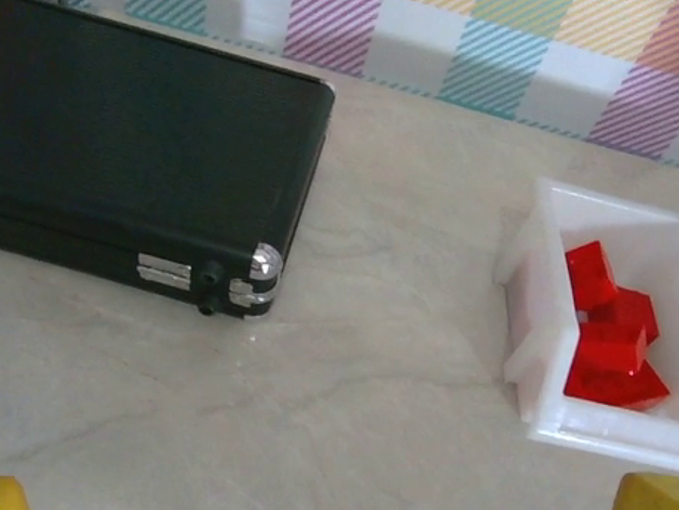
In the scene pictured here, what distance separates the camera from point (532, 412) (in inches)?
13.77

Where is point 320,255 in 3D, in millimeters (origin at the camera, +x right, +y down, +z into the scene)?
(-14, 1, 432)

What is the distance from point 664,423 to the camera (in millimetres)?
342

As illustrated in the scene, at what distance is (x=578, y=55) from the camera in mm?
605

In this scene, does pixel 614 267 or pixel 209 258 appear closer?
pixel 209 258

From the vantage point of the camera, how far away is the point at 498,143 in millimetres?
594

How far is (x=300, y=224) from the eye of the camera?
1.473 ft

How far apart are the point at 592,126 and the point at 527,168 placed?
13.8cm

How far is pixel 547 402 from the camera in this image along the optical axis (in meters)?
0.332

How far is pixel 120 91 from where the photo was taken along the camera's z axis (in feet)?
1.302

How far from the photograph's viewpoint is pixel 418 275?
44.2cm

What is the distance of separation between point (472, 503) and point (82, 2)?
0.614 m

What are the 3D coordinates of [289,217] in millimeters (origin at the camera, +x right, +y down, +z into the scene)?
(-31, -23, 358)

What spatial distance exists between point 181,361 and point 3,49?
0.835 ft

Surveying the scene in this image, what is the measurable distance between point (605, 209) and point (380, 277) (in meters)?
0.165

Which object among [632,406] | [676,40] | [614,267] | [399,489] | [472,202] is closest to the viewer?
[399,489]

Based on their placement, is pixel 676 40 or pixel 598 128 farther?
pixel 598 128

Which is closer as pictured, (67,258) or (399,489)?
(399,489)

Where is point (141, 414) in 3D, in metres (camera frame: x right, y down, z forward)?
(-0.111, 0.089, 0.316)

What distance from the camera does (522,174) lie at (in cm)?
56.6

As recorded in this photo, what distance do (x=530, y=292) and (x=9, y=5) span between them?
43.8cm

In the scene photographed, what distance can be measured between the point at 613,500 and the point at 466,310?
0.153 m

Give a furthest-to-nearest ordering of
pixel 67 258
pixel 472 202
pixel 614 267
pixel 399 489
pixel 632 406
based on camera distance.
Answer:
pixel 472 202
pixel 614 267
pixel 632 406
pixel 67 258
pixel 399 489
